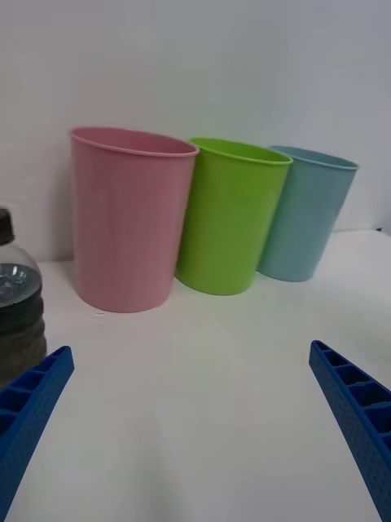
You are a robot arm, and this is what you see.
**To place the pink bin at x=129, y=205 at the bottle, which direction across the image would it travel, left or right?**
left

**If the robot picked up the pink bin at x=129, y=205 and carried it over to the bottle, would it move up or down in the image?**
down

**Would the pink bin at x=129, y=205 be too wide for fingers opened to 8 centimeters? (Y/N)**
Y

